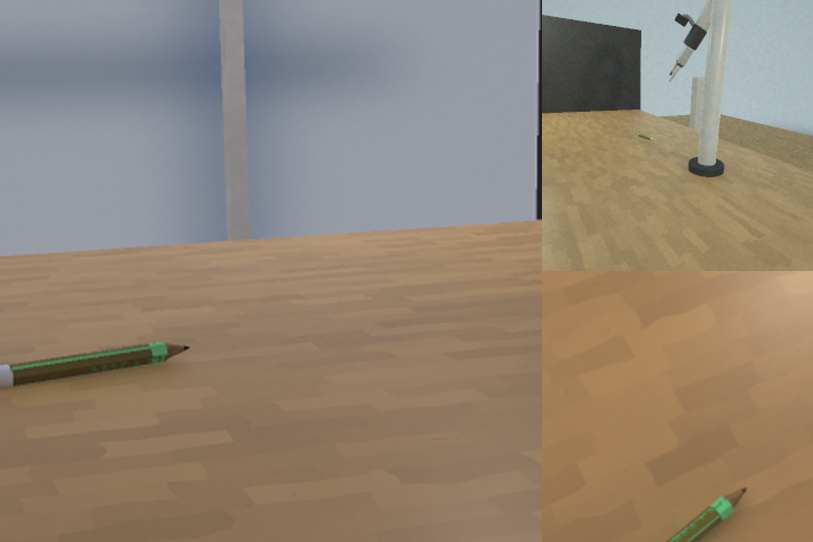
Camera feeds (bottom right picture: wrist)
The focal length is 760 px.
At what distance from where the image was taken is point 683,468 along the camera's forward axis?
415 mm

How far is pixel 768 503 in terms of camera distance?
40.7 centimetres

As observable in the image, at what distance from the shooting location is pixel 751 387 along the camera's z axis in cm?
43.8

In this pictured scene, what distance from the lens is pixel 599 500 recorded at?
1.332 feet
